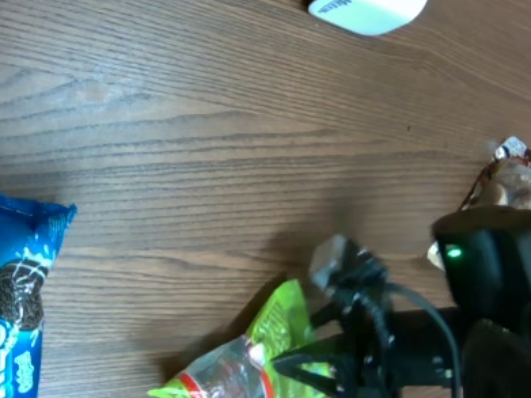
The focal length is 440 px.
The planar move that aligns the end effector with the green snack packet is 0.5 cm right and 24.1 cm down.
In the pointing direction, the distance still to close between the jaws and the blue Oreo pack is 16.4 cm.
For the fingertips to be even with the green snack packet, the arm must advance 18.1 cm.
